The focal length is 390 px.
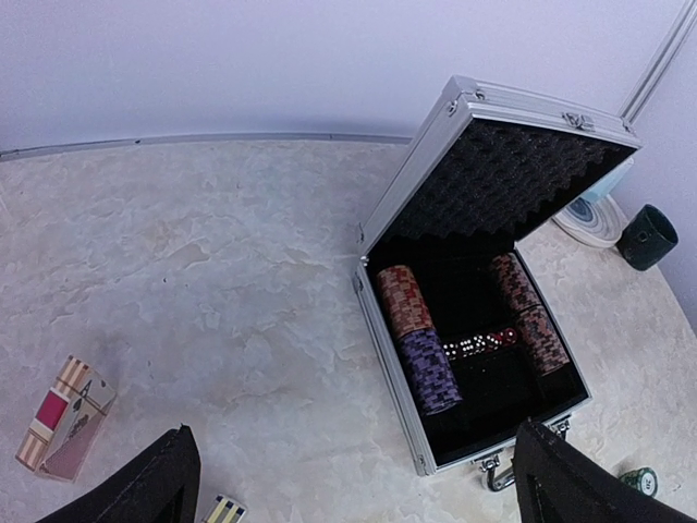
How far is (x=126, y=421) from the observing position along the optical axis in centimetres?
26.1

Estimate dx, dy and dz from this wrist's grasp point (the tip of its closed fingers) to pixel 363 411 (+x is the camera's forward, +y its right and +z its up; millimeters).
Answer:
(222, 10, -78)

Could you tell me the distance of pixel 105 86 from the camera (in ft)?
1.309

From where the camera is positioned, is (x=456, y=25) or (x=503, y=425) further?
(x=456, y=25)

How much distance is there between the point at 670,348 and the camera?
449 mm

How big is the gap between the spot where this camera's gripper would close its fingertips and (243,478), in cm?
22.0

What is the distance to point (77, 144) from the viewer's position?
1.475 ft

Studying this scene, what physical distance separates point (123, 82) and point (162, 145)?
4.15 inches

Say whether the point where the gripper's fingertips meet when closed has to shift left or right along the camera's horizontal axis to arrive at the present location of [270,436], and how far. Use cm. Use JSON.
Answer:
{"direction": "left", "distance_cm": 6.5}

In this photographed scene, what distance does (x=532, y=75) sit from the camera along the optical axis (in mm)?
545

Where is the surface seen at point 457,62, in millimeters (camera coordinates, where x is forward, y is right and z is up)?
(506, 161, 297)

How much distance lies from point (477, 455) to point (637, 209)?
705mm

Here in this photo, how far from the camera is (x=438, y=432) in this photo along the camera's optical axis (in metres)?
0.298

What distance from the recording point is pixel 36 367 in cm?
25.8

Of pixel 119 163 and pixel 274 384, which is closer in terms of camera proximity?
pixel 274 384

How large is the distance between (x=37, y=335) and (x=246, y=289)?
0.218 metres

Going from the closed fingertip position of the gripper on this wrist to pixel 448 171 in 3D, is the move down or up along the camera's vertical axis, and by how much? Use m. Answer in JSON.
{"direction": "up", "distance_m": 0.119}

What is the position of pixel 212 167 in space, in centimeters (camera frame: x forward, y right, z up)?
(45.0, -17.1, 11.8)

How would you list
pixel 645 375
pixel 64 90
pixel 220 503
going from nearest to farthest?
pixel 220 503 < pixel 64 90 < pixel 645 375

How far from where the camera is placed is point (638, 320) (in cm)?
46.5

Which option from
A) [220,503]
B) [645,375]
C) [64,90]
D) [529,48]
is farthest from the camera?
[529,48]

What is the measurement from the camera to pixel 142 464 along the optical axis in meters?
0.071

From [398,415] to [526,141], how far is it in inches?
9.83

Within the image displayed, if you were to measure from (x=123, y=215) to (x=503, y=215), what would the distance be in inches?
16.36

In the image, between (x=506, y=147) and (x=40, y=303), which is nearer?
(x=506, y=147)

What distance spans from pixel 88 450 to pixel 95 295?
149 mm

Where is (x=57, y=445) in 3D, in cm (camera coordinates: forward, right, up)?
(18.9, -20.1, -12.6)
